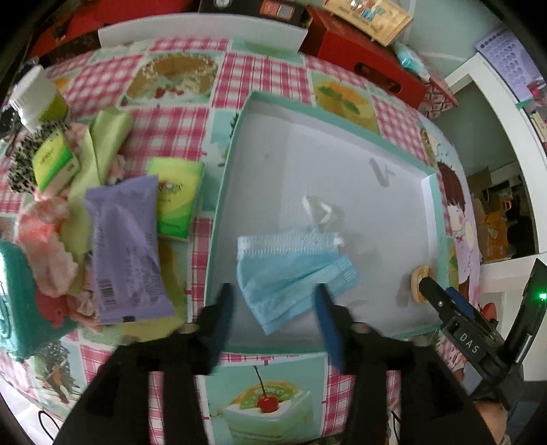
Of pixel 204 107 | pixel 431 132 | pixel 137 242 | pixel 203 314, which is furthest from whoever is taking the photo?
pixel 431 132

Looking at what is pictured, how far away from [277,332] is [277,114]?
0.217 m

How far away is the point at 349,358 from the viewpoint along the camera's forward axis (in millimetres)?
67

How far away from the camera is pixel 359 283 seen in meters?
0.198

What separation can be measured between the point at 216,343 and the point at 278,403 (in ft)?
0.463

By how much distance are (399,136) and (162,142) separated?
1.155 ft

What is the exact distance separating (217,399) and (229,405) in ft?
0.039

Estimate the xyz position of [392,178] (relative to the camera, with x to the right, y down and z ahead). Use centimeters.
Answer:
(16.2, -7.7, 24.5)

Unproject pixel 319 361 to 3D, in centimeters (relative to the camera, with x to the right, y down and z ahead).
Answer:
(4.5, 12.2, 17.3)

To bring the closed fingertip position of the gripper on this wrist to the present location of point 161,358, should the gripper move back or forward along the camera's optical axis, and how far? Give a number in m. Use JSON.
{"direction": "back", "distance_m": 0.071}

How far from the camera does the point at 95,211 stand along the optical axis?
109 mm

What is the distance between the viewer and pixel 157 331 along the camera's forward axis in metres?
0.143

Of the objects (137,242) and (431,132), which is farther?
(431,132)

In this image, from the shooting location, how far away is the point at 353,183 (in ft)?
0.723

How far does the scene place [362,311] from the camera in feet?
0.635

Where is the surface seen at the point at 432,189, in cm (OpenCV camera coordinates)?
(24.9, -7.2, 25.2)

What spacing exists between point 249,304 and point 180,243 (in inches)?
2.92

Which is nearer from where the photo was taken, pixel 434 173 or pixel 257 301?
pixel 257 301

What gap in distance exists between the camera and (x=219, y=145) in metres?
0.187

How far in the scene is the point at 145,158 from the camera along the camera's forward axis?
0.164 m

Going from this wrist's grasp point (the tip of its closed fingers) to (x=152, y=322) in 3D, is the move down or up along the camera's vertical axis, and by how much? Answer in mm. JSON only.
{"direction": "down", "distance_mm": 38}

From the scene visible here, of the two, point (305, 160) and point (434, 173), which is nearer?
point (305, 160)

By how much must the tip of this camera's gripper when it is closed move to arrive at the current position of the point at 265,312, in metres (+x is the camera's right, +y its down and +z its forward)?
(-0.005, 0.022, 0.019)

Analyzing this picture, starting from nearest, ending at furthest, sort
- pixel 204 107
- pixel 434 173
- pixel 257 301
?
pixel 257 301 → pixel 204 107 → pixel 434 173

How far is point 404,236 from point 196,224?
24.4 centimetres

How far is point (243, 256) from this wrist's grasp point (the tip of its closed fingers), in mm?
33

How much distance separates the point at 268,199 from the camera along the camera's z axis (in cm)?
18.7
